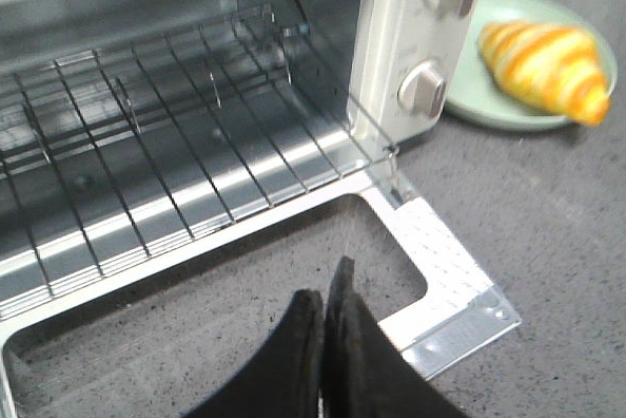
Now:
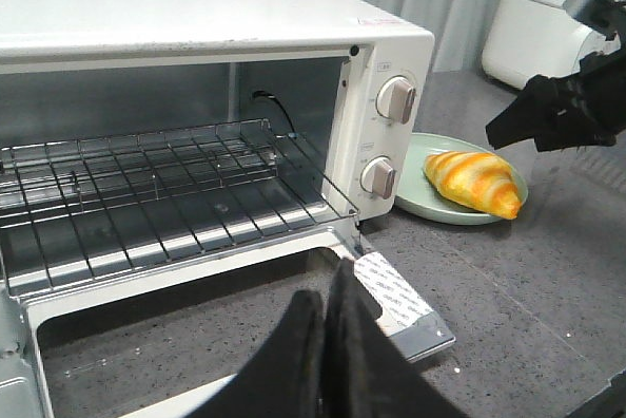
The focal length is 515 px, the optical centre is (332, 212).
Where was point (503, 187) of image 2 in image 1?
[587, 81]
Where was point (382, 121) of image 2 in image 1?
[429, 14]
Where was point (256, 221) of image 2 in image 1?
[264, 160]
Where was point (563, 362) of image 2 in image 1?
out of view
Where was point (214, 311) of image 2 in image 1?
[222, 282]
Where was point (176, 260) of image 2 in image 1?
[166, 231]
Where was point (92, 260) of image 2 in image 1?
[61, 241]
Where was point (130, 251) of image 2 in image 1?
[107, 224]
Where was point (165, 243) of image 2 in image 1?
[151, 207]
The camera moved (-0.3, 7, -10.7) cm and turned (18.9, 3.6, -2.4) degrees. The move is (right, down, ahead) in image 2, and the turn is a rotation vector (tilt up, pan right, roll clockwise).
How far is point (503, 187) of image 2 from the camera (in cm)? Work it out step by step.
Match in image 1: (587, 81)
Lens distortion: small
Corrected for the turn = (587, 81) rotated by (-18.9, -3.6, 2.4) degrees = (544, 264)
Shift in y = 264 - 187 = 77 px
Pixels from centre = 264 - 212 = 52 px
Depth = (focal length * move down - pixels from centre * move ahead) / shift = (515 * 7 - 52 * (-10.7)) / 77 = (3605 - (-556.4)) / 77 = 4161.4 / 77 = 54.0 cm
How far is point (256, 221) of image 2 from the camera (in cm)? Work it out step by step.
Match in image 1: (264, 160)
Lens distortion: small
Corrected for the turn = (264, 160) rotated by (-18.9, -3.6, 2.4) degrees = (227, 329)
Shift in y = 329 - 221 = 108 px
Pixels from centre = 329 - 212 = 117 px
Depth = (focal length * move down - pixels from centre * move ahead) / shift = (515 * 7 - 117 * (-10.7)) / 108 = (3605 - (-1251.9)) / 108 = 4856.9 / 108 = 45.0 cm
